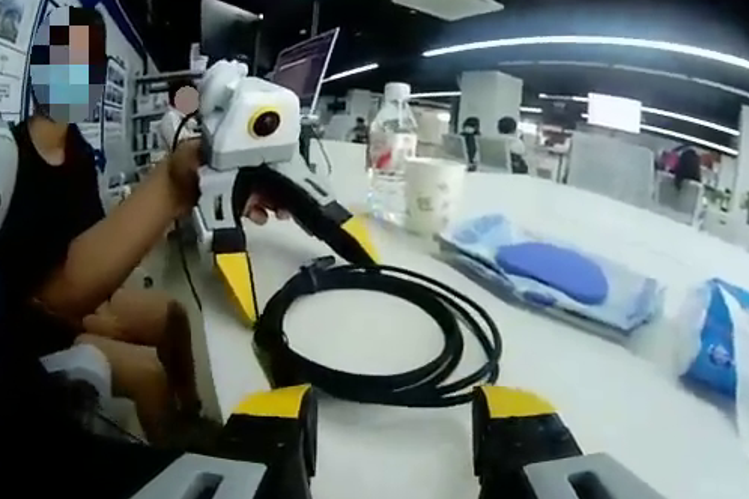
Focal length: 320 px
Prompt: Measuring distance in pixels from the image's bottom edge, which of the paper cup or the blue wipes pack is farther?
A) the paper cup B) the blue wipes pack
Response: A)

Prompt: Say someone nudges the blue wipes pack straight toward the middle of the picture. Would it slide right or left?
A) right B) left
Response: B)

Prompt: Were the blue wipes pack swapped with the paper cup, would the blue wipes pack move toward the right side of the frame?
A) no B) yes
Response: A)

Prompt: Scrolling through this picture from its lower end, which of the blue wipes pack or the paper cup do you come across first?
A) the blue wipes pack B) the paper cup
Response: A)

